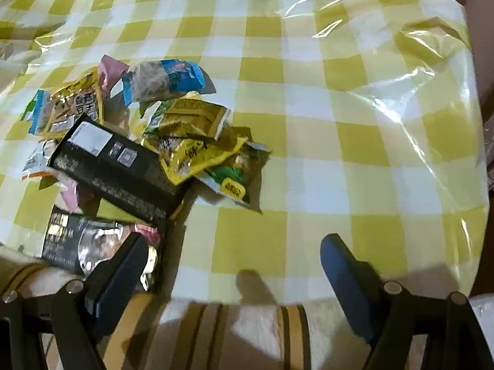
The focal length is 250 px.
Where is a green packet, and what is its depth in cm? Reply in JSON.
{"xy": [229, 178], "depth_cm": 19.4}
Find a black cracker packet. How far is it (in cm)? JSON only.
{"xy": [98, 158], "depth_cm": 19.3}
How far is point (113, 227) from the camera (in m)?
0.178
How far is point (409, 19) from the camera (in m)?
0.198
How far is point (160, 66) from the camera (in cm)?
27.9
